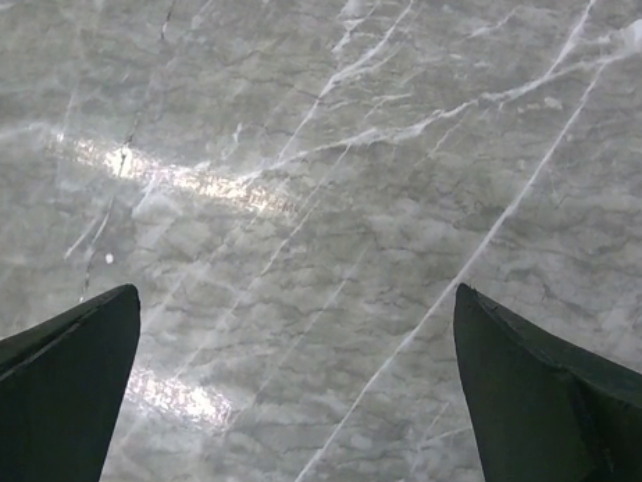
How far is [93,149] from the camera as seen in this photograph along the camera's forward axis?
27.5cm

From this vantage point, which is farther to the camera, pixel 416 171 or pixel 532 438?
pixel 416 171

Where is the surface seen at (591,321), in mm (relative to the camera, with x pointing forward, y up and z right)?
(256, -38, 126)

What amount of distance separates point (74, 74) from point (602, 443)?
287 millimetres

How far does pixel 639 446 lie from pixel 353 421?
20.5 cm

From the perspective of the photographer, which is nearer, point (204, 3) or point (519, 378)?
point (519, 378)

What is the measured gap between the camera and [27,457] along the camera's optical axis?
3.65 inches

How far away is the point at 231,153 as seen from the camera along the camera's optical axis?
271mm

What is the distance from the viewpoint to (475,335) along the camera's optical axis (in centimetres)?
12.9

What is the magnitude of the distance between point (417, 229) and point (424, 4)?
11.3cm

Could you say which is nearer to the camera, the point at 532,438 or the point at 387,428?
the point at 532,438

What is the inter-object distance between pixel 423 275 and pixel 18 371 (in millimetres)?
198

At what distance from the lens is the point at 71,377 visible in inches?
4.26

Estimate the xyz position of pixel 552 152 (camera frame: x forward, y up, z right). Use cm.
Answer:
(26.2, 4.3, 11.1)

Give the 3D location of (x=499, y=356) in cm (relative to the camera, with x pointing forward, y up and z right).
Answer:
(11.2, -2.3, 3.6)

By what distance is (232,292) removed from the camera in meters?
0.27

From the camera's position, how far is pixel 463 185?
264 millimetres

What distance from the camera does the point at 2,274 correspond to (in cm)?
27.2

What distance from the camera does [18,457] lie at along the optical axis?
9.0 centimetres

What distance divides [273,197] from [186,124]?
0.190 feet

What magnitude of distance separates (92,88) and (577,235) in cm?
25.1
